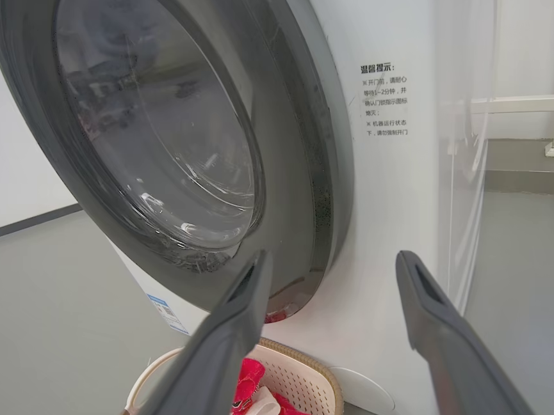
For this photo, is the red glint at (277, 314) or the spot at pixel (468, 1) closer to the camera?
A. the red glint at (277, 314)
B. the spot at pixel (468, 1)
B. the spot at pixel (468, 1)
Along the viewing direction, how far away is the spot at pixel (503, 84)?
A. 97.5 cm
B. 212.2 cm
A. 97.5 cm
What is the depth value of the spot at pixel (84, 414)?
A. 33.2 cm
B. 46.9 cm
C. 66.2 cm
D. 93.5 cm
C. 66.2 cm
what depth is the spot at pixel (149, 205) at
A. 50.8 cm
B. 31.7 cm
A. 50.8 cm
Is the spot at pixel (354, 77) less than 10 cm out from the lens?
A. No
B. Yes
A. No
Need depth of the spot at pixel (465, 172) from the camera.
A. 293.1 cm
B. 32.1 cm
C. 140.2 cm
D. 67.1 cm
B. 32.1 cm
